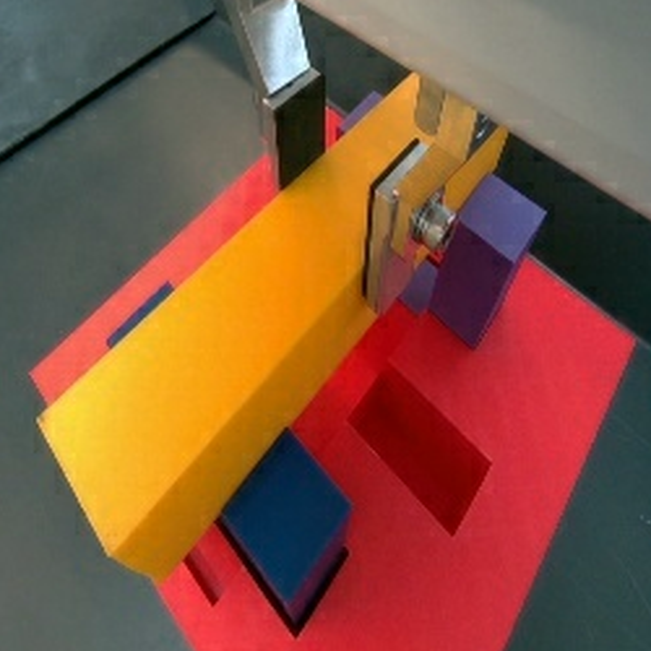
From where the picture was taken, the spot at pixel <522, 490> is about 18.6 centimetres away.
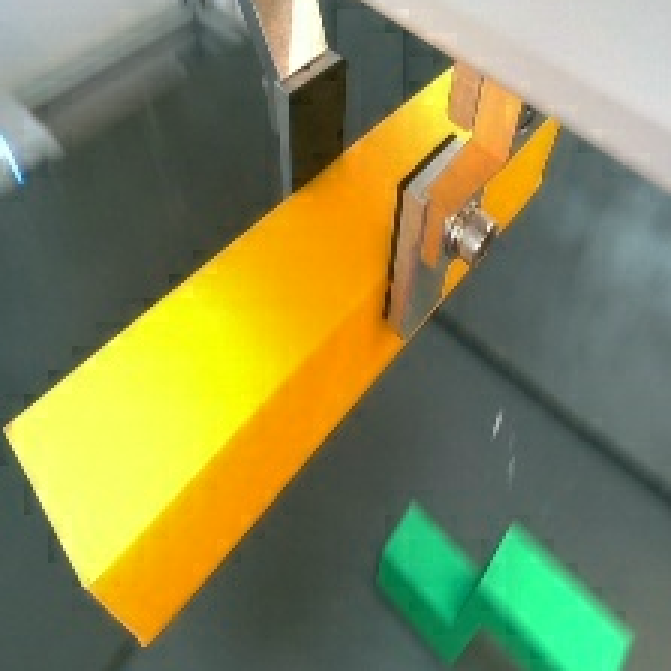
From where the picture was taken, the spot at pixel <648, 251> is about 42.2 centimetres away.
